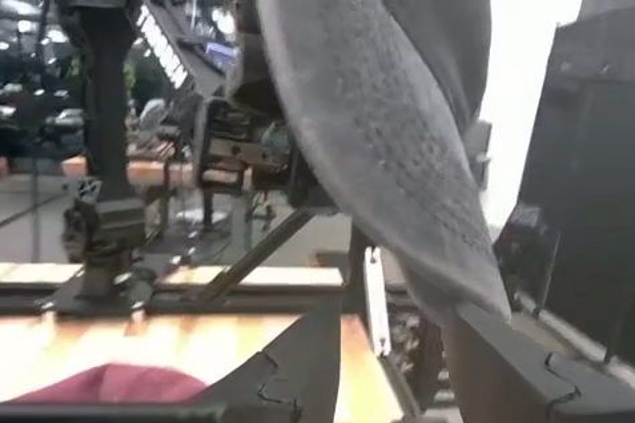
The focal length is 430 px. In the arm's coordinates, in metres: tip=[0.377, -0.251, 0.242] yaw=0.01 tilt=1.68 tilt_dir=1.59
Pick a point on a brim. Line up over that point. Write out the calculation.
Brim: at (385, 146)
Spot straight below the gripper: (395, 318)
Offset right in the image ~ -0.006 m
Offset up in the image ~ 0.008 m
Image right, in the arm's axes = (cos(yaw), sin(yaw)) = (cos(0.01), sin(0.01)) = (1.000, 0.010)
Image up, in the arm's axes = (-sin(yaw), cos(yaw)) = (-0.010, 1.000)
Move = offset right * image right + offset up * image up = -0.006 * (1.000, 0.010) + 0.008 * (-0.010, 1.000) = (-0.006, 0.008) m
Target = tip + move = (0.377, -0.251) + (-0.006, 0.008) = (0.371, -0.243) m
Distance to move = sqrt((-0.006)**2 + 0.008**2) = 0.010 m
Lined up before moving (within 0.02 m)? 0.010 < 0.02, so yes
